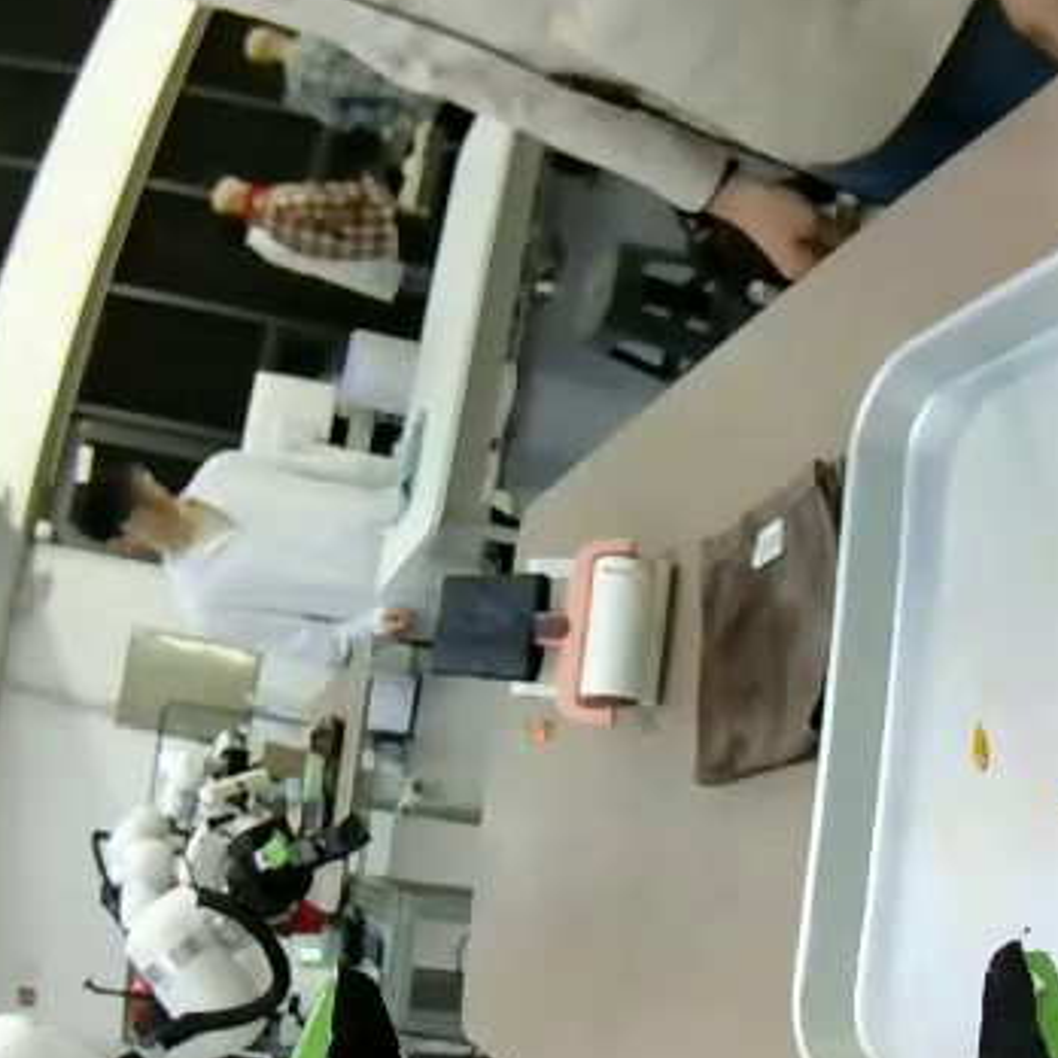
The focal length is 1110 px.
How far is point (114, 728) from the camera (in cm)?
565.3
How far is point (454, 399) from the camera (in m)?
2.041
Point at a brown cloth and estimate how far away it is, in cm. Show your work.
Location: (767, 615)
Endpoints: (763, 769), (773, 496)
Apparent size = √((773 − 763)² + (769 − 496)²) = 273 px
Actual size ≈ 16.3 cm
Distance from the camera = focal length × actual size ÷ apparent size = 1110 × 16.3 ÷ 273 = 66.3 cm
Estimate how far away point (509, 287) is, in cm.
213.9
